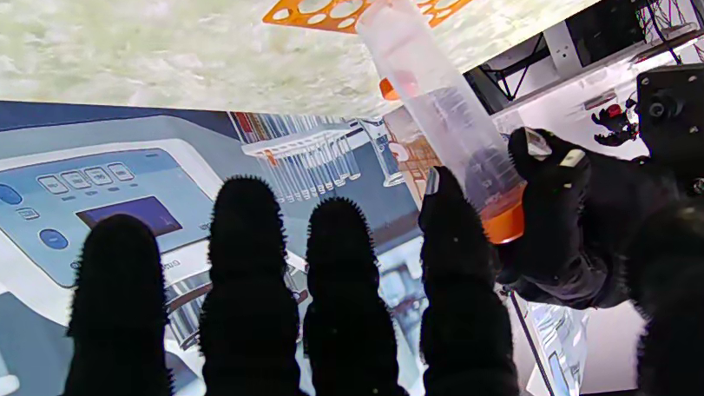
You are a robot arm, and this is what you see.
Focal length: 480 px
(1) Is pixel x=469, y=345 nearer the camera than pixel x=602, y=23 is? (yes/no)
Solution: Yes.
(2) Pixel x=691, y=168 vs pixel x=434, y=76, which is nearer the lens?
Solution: Pixel x=434, y=76.
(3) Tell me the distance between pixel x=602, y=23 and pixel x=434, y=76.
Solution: 2489 millimeters.
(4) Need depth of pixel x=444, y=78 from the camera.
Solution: 218 millimeters.
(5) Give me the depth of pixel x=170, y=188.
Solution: 760 millimeters.
